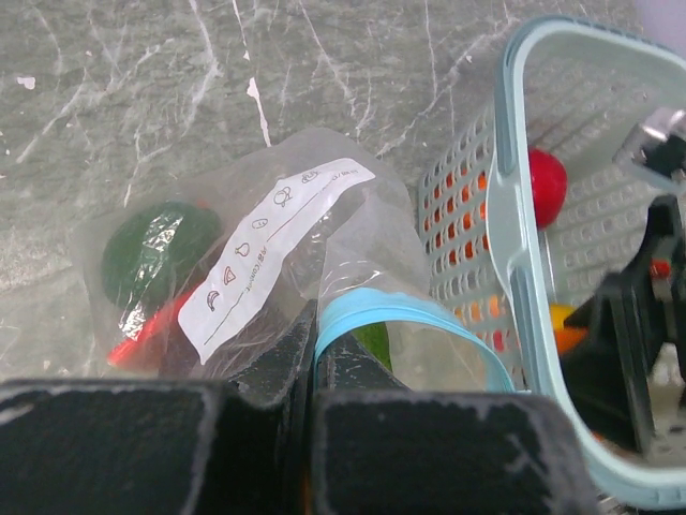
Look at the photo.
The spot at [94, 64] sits 13.7 inches from the camera.
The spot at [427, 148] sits 17.1 inches from the camera.
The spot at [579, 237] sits 16.7 inches from the camera.
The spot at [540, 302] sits 8.6 inches from the camera.
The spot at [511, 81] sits 9.9 inches from the camera.
